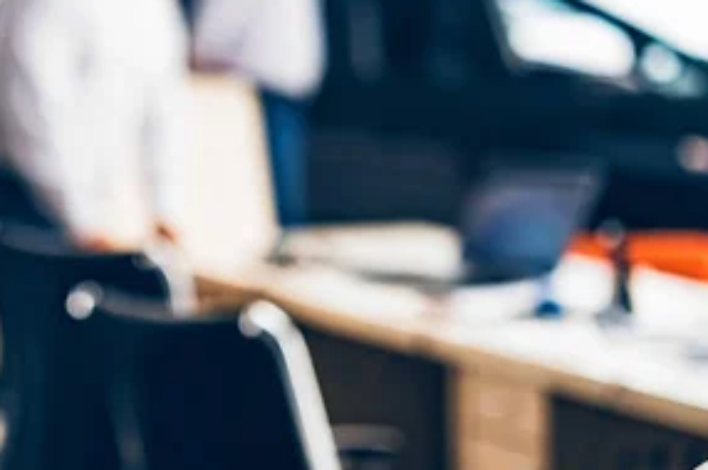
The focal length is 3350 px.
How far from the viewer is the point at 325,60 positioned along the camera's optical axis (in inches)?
451

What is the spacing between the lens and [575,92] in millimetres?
10648

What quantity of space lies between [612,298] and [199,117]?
2082 mm

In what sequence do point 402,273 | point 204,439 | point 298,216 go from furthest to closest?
point 298,216
point 402,273
point 204,439

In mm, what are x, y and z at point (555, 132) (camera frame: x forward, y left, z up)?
(10706, -643, 327)

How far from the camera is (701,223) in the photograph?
31.6ft

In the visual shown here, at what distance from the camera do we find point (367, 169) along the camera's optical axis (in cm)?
1103

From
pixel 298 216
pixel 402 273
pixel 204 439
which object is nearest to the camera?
pixel 204 439

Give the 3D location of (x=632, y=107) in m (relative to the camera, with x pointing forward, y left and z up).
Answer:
(10.40, -0.86, 0.39)

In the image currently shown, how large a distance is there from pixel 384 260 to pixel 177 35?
0.79 m

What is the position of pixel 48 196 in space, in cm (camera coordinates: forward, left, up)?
(724, 66, 8)

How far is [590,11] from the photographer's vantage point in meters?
10.4

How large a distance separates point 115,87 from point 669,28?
341 cm

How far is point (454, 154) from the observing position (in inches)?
428

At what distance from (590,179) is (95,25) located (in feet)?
4.31

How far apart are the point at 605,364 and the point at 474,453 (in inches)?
24.6

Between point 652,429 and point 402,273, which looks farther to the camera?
point 402,273

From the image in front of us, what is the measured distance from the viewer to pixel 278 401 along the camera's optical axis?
4.69 meters

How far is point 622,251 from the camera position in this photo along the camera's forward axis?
19.6ft

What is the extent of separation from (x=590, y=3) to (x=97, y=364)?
16.4 feet

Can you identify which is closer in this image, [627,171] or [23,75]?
[23,75]

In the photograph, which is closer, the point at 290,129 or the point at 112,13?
the point at 112,13

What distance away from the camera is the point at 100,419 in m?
5.64
